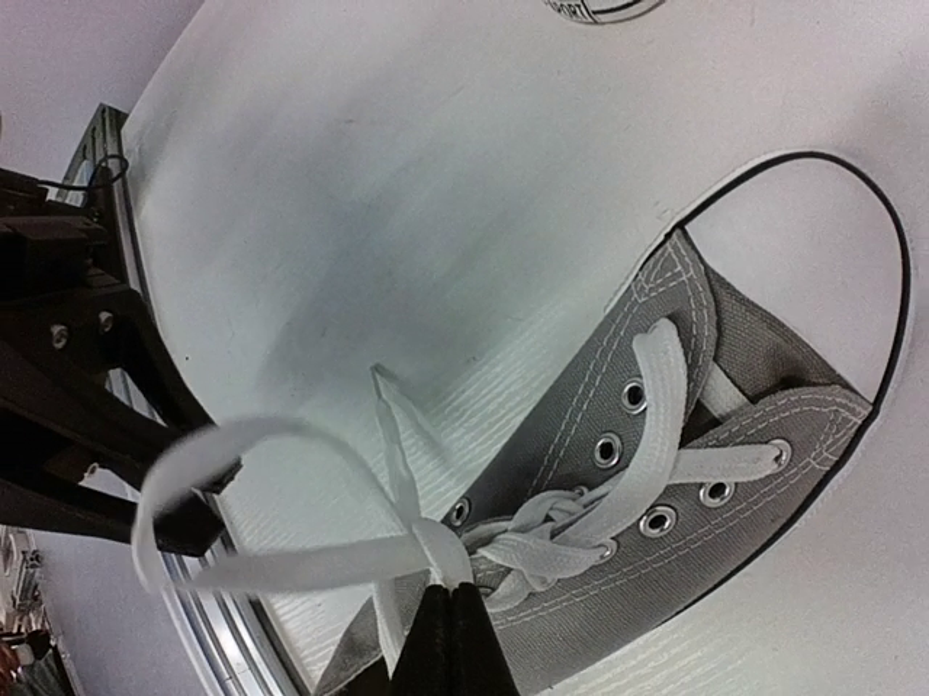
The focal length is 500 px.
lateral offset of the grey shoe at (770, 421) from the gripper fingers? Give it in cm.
7.2 to the right

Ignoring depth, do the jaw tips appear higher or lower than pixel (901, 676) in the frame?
higher

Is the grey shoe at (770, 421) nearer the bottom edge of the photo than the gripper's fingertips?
no

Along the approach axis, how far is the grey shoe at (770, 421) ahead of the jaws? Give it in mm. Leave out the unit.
22

